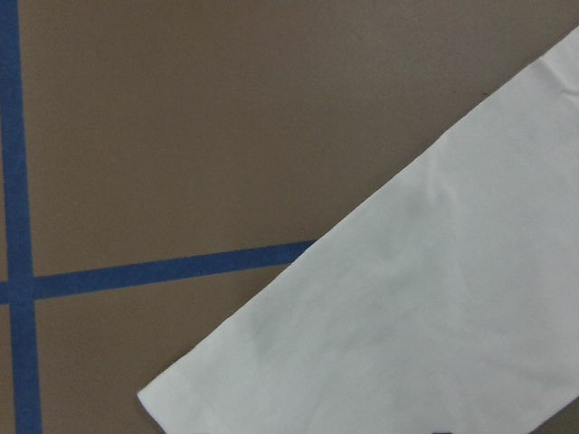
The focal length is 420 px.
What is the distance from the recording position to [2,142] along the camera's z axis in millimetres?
193

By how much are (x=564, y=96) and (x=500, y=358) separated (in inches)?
6.56

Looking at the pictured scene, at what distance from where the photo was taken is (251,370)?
0.20m

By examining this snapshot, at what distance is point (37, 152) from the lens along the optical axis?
0.640 feet

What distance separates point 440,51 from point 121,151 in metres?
0.19

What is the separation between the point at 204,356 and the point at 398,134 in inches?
6.09

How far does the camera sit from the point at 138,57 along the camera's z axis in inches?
8.38

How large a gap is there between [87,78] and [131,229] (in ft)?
0.26

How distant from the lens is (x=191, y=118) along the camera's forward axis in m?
0.21

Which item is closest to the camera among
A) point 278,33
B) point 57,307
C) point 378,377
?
point 57,307

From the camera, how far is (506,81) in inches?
10.09

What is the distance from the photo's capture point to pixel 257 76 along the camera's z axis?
0.734 feet

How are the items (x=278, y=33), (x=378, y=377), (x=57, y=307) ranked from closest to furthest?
(x=57, y=307) → (x=378, y=377) → (x=278, y=33)

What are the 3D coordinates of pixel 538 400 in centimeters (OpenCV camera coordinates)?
(13.1, 9.6, 22.1)

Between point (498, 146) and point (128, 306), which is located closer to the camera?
point (128, 306)

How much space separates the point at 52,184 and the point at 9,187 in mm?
18

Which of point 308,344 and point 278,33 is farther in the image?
point 278,33

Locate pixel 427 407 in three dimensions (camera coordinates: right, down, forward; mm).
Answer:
(68, 93, 208)

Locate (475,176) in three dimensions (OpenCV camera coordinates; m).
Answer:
(0.105, -0.024, 0.237)

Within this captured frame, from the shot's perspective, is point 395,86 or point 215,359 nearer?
point 215,359

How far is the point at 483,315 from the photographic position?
0.731ft

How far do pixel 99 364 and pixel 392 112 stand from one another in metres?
0.20

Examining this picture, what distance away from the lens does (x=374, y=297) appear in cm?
21.3
